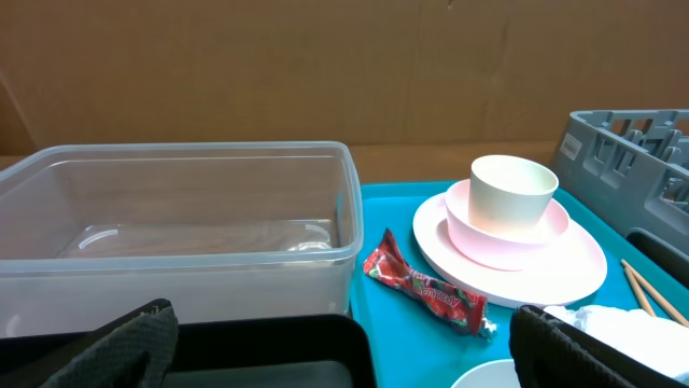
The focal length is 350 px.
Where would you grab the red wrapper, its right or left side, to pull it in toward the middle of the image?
left
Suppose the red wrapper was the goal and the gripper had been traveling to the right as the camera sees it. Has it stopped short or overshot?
stopped short
